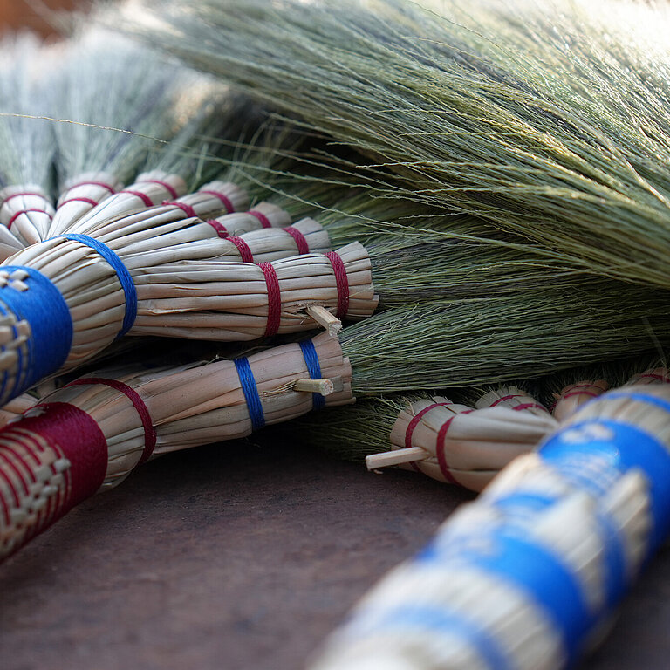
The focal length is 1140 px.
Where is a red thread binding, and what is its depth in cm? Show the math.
Pixel: (71, 445)
Opposite edges: (42, 405), (99, 487)
Span in the image = sqrt((99 - 42)**2 + (487 - 405)**2) = 100 px
Actual span ~ 3.8 cm
Depth = focal length * actual span / span in the image = 1140 * 3.8 / 100 = 43.3 cm
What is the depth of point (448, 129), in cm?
49.0
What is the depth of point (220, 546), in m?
0.425
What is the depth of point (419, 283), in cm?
49.6
